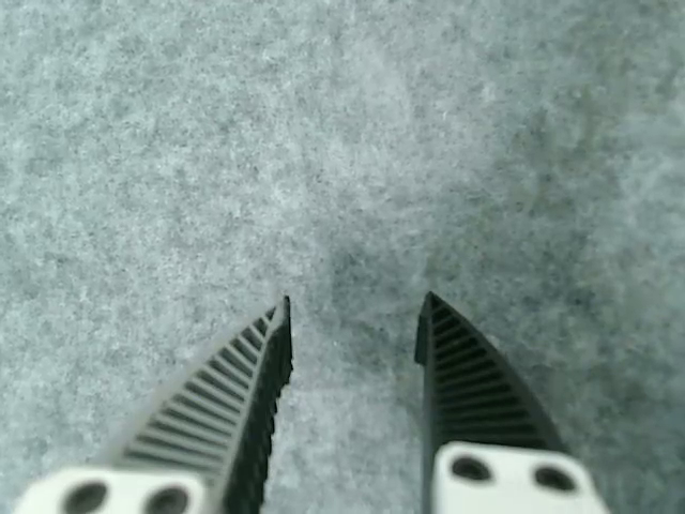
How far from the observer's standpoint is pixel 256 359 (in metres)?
0.10

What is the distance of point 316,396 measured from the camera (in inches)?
5.04

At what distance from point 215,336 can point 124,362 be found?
2.9cm

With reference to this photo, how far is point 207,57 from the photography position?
0.14 meters

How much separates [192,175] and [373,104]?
0.06 metres

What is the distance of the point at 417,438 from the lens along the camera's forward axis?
0.12 metres

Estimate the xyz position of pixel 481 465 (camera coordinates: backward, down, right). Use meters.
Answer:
(-0.072, 0.031, 0.022)

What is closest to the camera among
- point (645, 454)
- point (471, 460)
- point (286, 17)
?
point (471, 460)

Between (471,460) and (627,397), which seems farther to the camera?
(627,397)

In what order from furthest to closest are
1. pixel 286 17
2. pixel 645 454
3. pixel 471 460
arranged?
pixel 286 17
pixel 645 454
pixel 471 460

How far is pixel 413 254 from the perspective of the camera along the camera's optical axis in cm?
12.6

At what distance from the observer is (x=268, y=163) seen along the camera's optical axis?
13.6cm

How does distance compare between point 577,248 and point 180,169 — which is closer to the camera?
point 577,248

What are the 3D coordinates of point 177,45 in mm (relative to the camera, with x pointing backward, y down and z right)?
(-145, -61, -46)

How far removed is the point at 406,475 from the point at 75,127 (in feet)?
0.45

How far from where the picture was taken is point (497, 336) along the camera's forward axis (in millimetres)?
121

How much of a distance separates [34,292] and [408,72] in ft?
0.42

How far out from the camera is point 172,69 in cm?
14.4

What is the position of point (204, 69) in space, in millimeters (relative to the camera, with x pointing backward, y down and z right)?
(-142, -53, -37)

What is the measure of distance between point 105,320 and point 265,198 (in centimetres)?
5.9

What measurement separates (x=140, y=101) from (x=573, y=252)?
0.13 metres

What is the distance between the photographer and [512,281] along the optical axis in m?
0.12

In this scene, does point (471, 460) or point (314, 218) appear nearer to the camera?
point (471, 460)
